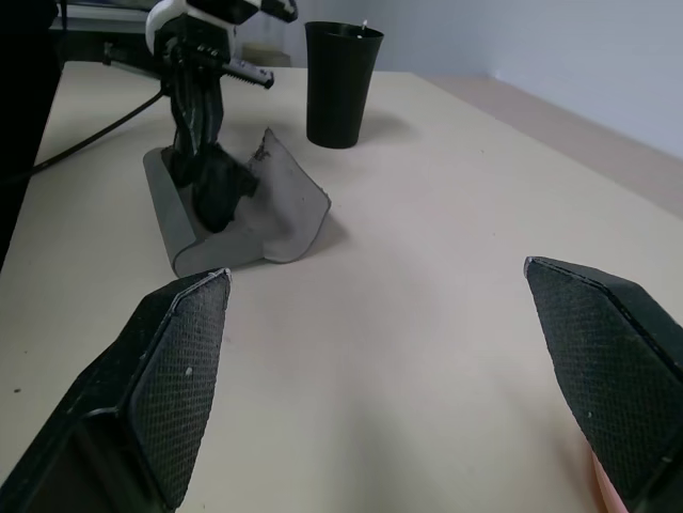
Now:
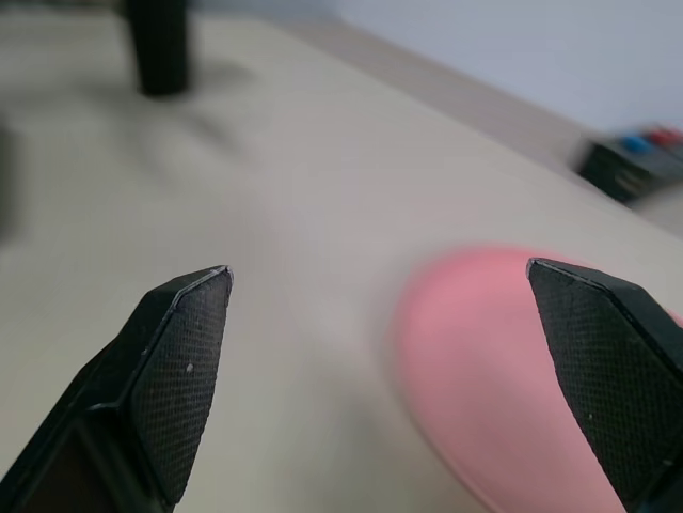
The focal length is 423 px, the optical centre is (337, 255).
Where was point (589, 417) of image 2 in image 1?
on the gripper
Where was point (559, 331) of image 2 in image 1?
on the gripper
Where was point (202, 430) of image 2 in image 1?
on the gripper
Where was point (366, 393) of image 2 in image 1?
[539, 487]
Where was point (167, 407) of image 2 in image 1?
on the gripper
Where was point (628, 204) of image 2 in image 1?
out of view
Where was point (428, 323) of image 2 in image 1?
hidden
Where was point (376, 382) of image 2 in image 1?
[550, 475]
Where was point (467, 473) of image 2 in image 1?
out of view
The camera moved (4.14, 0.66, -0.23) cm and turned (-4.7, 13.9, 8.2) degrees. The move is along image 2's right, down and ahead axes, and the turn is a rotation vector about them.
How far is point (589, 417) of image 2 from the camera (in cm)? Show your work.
In image 1: it moves with the camera, so can't triangulate
Depth ≈ 7.6 cm
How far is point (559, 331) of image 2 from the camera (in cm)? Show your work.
In image 1: it moves with the camera, so can't triangulate
Depth ≈ 8.7 cm
